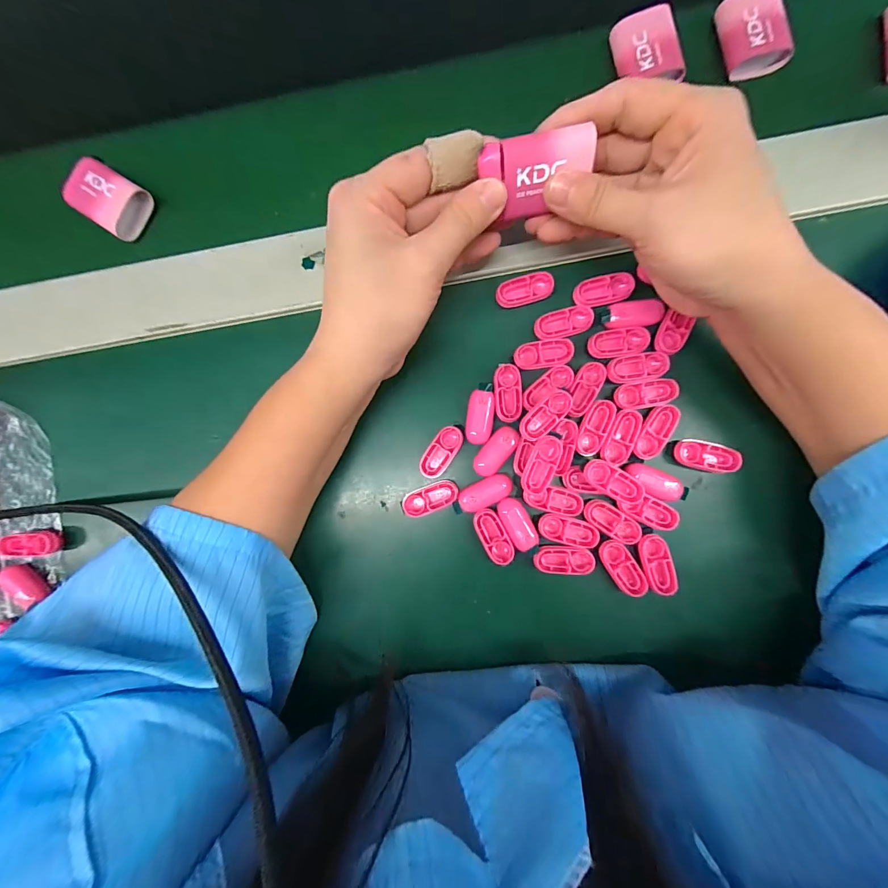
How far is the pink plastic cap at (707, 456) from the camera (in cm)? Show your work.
Endpoints: (671, 449), (742, 465)
Real size ≈ 4.2 cm
Size in the image = sqrt((742 - 671)^2 + (465 - 449)^2) = 73 px
Focal length ≈ 390 px
Distance = focal length * real size / size in the image = 390 * 4.2 / 73 = 22.4 cm
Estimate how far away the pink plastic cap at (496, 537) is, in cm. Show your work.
Endpoints: (480, 511), (507, 565)
Real size ≈ 3.6 cm
Size in the image = sqrt((507 - 480)^2 + (565 - 511)^2) = 60 px
Distance = focal length * real size / size in the image = 390 * 3.6 / 60 = 23.4 cm
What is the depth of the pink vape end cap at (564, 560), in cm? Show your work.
Endpoints: (532, 559), (596, 563)
Real size ≈ 3.8 cm
Size in the image = sqrt((596 - 532)^2 + (563 - 559)^2) = 64 px
Distance = focal length * real size / size in the image = 390 * 3.8 / 64 = 23.2 cm
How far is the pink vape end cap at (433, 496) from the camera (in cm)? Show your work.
Endpoints: (402, 510), (457, 487)
Real size ≈ 3.6 cm
Size in the image = sqrt((457 - 402)^2 + (510 - 487)^2) = 60 px
Distance = focal length * real size / size in the image = 390 * 3.6 / 60 = 23.4 cm
